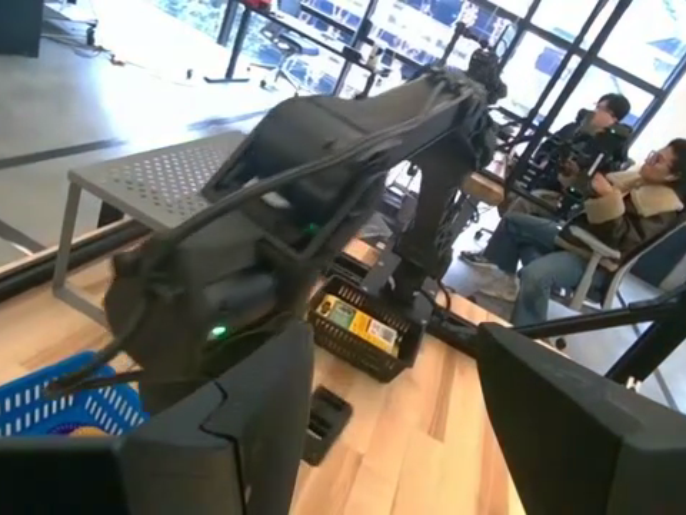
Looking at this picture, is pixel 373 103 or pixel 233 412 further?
pixel 373 103

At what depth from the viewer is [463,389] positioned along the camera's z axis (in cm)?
66.9

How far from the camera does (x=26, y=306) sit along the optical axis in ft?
1.594

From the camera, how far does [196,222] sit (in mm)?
218

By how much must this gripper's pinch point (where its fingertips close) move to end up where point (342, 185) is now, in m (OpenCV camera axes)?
(-0.014, -0.059, 0.139)

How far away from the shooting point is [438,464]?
1.740 feet

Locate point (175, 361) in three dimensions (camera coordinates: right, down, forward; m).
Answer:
(-0.084, 0.052, 0.234)

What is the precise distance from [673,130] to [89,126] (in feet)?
14.522

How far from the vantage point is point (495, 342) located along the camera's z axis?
0.307ft

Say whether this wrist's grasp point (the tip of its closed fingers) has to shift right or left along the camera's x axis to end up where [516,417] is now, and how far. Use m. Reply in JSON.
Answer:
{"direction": "right", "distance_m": 0.018}

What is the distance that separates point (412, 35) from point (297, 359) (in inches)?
181.81

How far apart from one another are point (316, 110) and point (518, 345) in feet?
0.684

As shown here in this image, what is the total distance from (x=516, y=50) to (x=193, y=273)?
14.973ft

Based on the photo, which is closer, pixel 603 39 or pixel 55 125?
pixel 55 125

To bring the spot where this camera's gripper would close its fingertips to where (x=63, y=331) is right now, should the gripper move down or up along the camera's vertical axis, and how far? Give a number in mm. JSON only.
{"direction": "down", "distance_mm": 55}

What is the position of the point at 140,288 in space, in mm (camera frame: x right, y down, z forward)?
(-96, 15, 223)

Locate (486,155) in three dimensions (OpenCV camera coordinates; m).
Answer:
(0.146, -0.104, 0.465)

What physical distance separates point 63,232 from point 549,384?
0.535 meters

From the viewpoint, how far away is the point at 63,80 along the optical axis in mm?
3218

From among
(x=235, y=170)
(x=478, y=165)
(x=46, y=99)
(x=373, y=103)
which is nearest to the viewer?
(x=235, y=170)

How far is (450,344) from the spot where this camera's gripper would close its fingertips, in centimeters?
67.8

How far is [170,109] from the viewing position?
11.735 ft

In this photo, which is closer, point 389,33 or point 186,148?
point 186,148

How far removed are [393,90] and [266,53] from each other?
481.4 centimetres

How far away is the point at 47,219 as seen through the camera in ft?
6.416

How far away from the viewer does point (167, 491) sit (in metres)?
0.041

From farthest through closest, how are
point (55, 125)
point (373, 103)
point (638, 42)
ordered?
point (638, 42) → point (55, 125) → point (373, 103)
